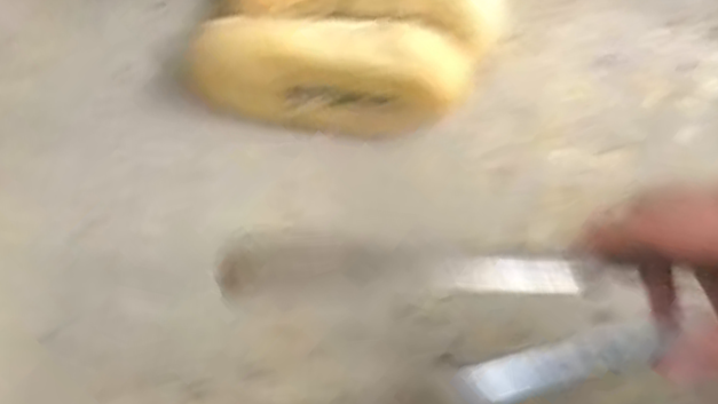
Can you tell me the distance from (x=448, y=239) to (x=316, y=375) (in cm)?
10.3

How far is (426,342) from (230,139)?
0.158 metres

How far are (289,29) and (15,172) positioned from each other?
0.180 m

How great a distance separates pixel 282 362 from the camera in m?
0.477

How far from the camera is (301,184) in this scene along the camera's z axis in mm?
492

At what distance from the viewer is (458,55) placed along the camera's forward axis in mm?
454

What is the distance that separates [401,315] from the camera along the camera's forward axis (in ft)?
1.565

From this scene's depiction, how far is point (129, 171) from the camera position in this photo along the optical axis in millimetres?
497

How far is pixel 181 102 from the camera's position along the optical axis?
1.640 ft

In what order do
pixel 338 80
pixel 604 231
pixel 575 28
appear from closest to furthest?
1. pixel 604 231
2. pixel 338 80
3. pixel 575 28

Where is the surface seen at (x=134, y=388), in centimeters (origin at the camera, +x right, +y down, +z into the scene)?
(-12.2, 10.1, 47.6)

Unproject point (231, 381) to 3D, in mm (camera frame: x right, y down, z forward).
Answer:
(-69, 97, 475)

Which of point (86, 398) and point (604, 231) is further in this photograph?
point (86, 398)

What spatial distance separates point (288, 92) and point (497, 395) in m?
0.216

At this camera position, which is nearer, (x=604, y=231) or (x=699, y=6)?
(x=604, y=231)

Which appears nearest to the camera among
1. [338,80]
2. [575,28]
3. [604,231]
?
[604,231]

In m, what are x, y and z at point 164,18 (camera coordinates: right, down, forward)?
(-0.112, -0.105, 0.503)

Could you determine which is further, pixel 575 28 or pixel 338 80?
pixel 575 28

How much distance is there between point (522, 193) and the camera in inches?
19.17

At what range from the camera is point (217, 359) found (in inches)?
18.79

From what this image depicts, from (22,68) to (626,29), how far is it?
356mm

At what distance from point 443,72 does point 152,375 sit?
0.740ft

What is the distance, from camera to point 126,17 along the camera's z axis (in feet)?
1.658
